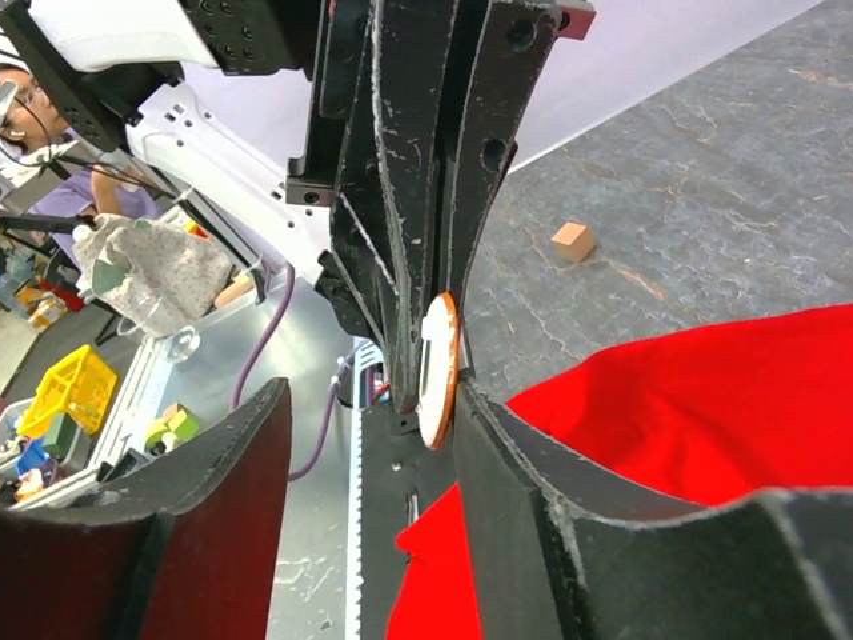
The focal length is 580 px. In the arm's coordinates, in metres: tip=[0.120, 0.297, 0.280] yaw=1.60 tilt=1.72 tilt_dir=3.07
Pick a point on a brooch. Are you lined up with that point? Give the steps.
Brooch: at (437, 367)
Going straight down, the gripper lands: below the picture
Offset right in the picture ≈ 0.014 m
Offset up in the picture ≈ 0.008 m
Picture right, in the arm's axes = (cos(yaw), sin(yaw)) = (cos(1.60), sin(1.60)) = (-0.029, 1.000)
Picture up, in the arm's axes = (-sin(yaw), cos(yaw)) = (-1.000, -0.029)
Move = offset right × picture right + offset up × picture up = 0.014 × (-0.029, 1.000) + 0.008 × (-1.000, -0.029) = (-0.008, 0.014) m
Goal = tip + move = (0.120, 0.297) + (-0.008, 0.014) = (0.112, 0.311) m
Distance to move = √((-0.008)² + 0.014²) = 0.016 m
Lined up (within 0.02 m)? 0.016 < 0.02, so yes
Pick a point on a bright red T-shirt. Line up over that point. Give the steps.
Bright red T-shirt: at (748, 400)
Going straight down, the gripper lands: below the picture
Offset right in the picture ≈ 0.113 m
Offset up in the picture ≈ 0.138 m
Picture right, in the arm's axes = (cos(yaw), sin(yaw)) = (cos(1.60), sin(1.60)) = (-0.029, 1.000)
Picture up, in the arm's axes = (-sin(yaw), cos(yaw)) = (-1.000, -0.029)
Move = offset right × picture right + offset up × picture up = 0.113 × (-0.029, 1.000) + 0.138 × (-1.000, -0.029) = (-0.141, 0.109) m
Goal = tip + move = (0.120, 0.297) + (-0.141, 0.109) = (-0.021, 0.406) m
Distance to move = √((-0.141)² + 0.109²) = 0.178 m
Lined up already (within 0.02 m)? 0.178 ≥ 0.02, so no
